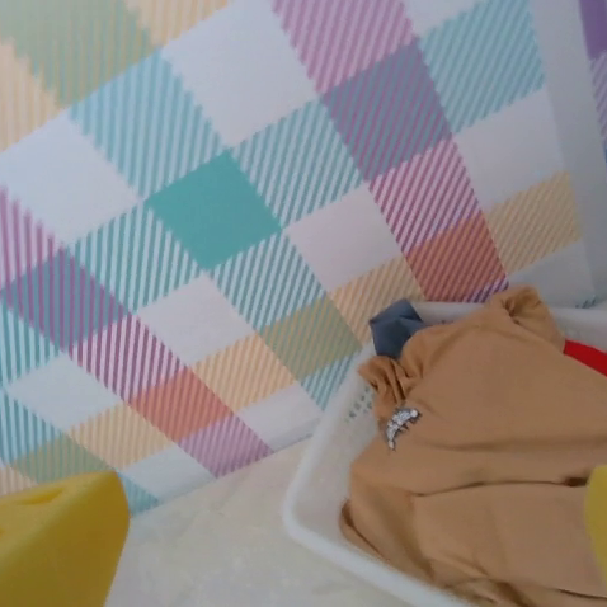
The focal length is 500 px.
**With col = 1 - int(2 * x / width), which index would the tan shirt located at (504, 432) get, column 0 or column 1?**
Column 0

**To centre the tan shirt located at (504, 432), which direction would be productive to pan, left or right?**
Right

